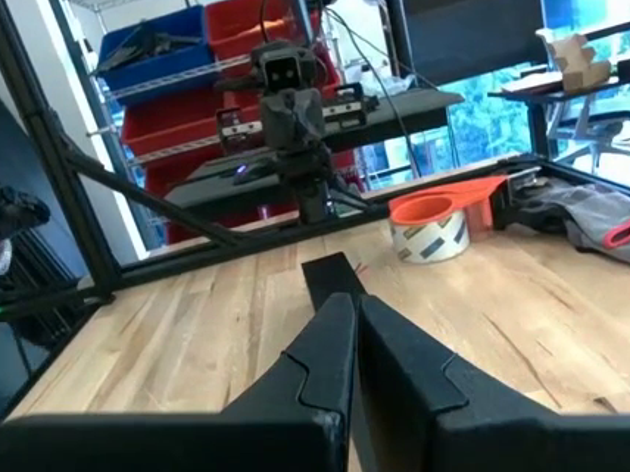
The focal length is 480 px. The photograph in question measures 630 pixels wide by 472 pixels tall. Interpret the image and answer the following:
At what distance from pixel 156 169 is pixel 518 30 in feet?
8.672

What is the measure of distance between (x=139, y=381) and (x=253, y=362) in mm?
126

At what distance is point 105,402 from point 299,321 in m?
0.211

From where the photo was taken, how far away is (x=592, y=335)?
14.92 inches

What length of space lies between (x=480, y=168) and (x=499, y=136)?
2722 millimetres

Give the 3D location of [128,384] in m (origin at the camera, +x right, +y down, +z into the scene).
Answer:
(-0.192, 0.153, 0.489)

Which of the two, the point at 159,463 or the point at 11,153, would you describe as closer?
the point at 159,463

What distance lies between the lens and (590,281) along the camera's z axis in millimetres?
451

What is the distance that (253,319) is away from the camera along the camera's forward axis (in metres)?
0.557

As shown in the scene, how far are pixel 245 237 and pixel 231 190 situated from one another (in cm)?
38.3

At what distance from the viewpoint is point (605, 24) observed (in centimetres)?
308.3

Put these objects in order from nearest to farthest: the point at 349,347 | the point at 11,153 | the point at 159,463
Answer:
1. the point at 159,463
2. the point at 349,347
3. the point at 11,153

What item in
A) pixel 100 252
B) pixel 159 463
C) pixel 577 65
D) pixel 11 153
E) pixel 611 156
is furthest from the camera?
pixel 611 156

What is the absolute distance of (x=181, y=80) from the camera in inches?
65.61

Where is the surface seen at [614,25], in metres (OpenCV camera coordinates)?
(1.830, -1.286, 2.900)

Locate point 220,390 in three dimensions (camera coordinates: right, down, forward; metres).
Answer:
(-0.088, 0.143, 0.441)

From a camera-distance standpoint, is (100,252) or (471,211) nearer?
(471,211)

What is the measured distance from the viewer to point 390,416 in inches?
3.01

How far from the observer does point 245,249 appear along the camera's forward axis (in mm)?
771

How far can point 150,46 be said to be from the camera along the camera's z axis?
1.848 m

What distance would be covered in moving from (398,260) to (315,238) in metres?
0.186

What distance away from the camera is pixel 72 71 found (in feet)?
8.524
